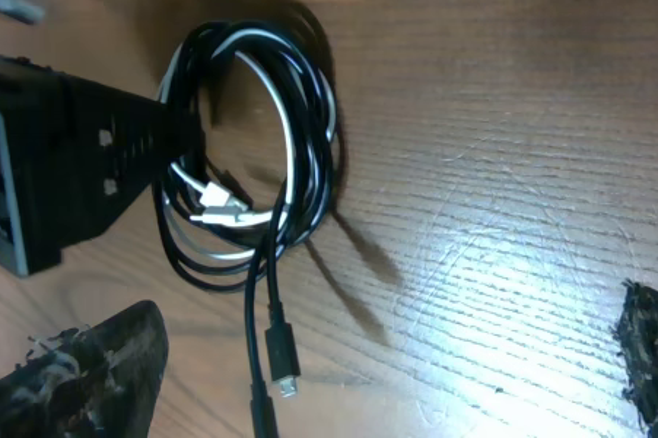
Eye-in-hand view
In which direction and by how much should the end effector translate sideways to align with the black plug at 285,340?
=> 1.6 inches left
how far do I still have to push forward to be even with the black plug at 285,340
=> Approximately 3.3 inches
